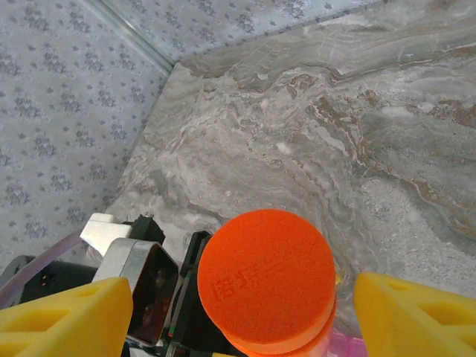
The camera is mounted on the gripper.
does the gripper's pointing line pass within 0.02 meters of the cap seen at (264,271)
Yes
